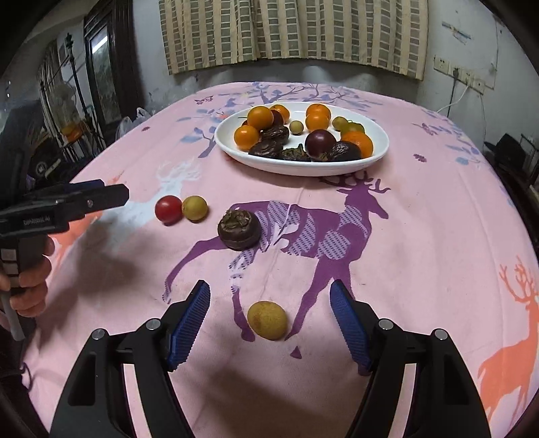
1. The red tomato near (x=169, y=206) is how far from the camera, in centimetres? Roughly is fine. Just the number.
19
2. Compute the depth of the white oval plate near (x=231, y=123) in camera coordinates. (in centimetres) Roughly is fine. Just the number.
31
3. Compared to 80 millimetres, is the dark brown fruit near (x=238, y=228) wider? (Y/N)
N
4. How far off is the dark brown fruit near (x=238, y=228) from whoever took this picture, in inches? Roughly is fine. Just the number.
7
